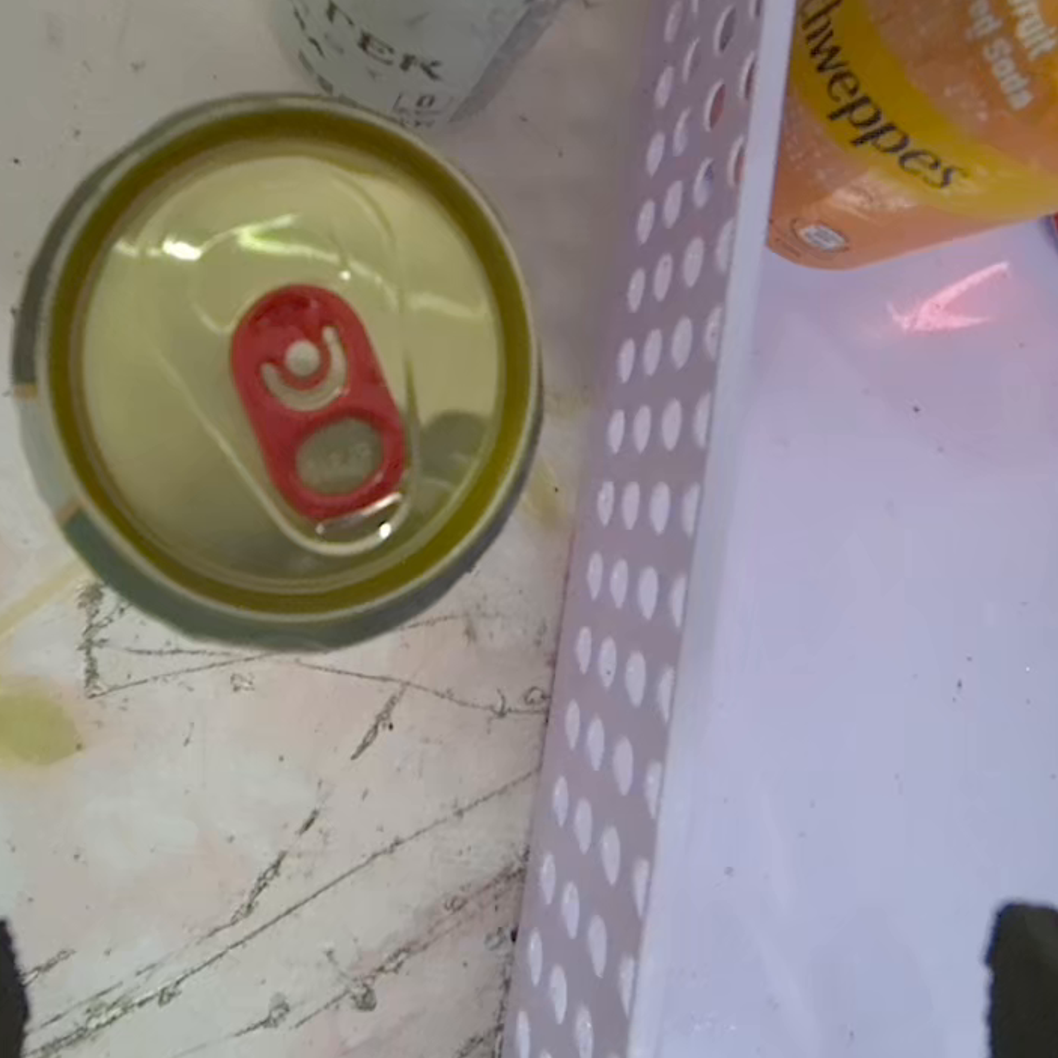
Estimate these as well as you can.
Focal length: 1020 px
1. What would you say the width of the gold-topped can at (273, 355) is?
about 5.7cm
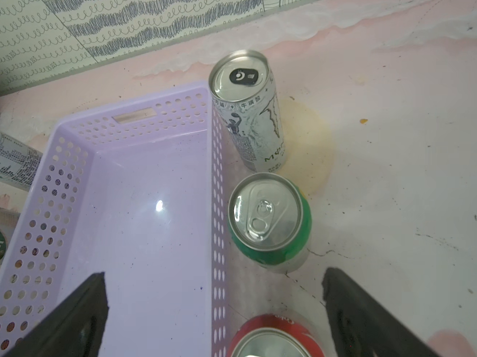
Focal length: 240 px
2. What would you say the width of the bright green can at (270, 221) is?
about 5.9cm
